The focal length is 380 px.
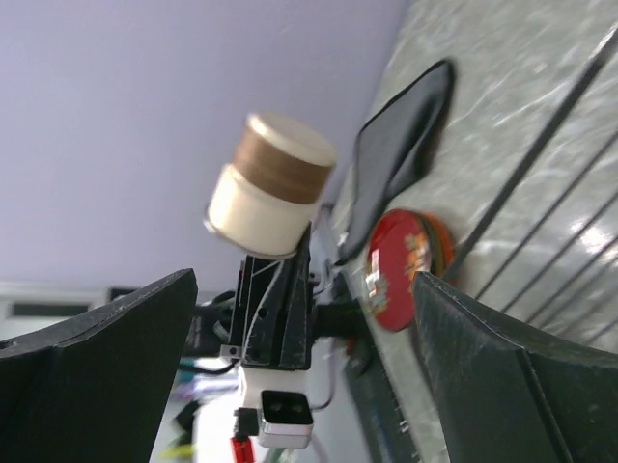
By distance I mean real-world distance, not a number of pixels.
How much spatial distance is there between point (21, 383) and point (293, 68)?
70.0 cm

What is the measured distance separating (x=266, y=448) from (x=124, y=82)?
2.059 feet

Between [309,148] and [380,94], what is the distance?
0.490 meters

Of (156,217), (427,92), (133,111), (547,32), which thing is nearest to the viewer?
(547,32)

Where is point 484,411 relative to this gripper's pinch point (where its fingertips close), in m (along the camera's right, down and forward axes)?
(0.043, 0.022, -0.066)

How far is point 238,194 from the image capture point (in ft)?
0.801

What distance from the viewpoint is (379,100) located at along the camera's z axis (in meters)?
0.683

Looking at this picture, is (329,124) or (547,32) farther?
(329,124)

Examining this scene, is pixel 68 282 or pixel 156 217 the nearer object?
pixel 156 217

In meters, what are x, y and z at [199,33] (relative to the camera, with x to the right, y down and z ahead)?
(-0.194, -0.325, 0.624)

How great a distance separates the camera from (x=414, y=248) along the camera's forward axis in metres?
0.471

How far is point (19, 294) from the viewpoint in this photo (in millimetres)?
870

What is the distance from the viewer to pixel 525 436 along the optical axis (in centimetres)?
6.8

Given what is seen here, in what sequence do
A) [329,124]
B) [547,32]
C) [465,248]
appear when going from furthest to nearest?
1. [329,124]
2. [465,248]
3. [547,32]

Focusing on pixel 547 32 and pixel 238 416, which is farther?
pixel 547 32

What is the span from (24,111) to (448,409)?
812mm

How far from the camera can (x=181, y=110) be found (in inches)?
27.48

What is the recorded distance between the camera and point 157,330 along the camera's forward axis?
0.371 feet

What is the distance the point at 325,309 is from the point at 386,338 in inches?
4.75

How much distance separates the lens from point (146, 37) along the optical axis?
2.013 feet

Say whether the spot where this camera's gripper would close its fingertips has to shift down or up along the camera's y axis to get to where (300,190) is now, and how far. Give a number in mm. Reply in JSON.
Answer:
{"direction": "up", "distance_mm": 44}

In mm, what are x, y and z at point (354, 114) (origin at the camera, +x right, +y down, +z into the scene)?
(77, -231, 763)

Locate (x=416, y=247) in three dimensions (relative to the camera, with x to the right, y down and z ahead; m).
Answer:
(0.123, 0.022, 0.466)

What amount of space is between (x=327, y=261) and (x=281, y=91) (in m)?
0.351

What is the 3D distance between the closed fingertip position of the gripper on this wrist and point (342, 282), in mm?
591

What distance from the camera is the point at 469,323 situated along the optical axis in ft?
0.300

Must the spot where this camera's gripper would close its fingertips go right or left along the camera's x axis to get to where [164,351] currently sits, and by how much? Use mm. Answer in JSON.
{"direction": "left", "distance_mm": 42}
